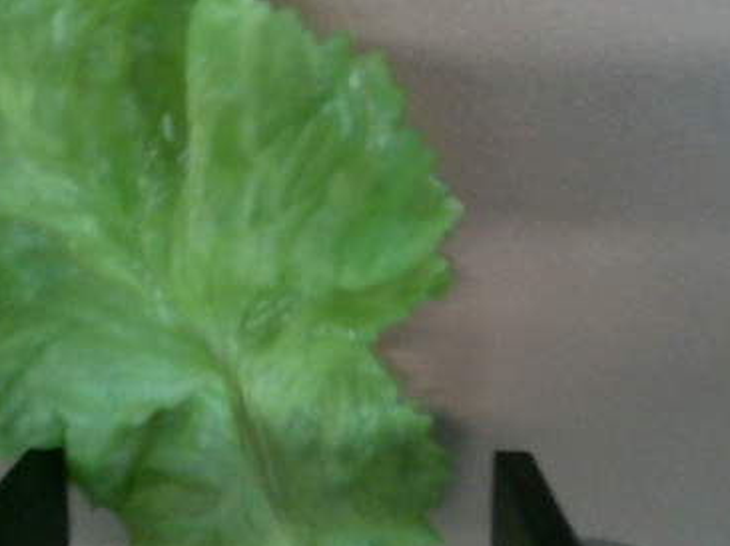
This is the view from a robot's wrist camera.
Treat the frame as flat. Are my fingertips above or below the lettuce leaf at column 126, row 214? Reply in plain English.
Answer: In the frame, the fingertips are below the lettuce leaf at column 126, row 214.
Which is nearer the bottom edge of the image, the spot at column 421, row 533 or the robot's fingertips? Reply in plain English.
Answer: The spot at column 421, row 533 is nearer the bottom of the image than the robot's fingertips.
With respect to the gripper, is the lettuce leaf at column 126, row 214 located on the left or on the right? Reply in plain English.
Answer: To reach the lettuce leaf at column 126, row 214, the hand has to go left.
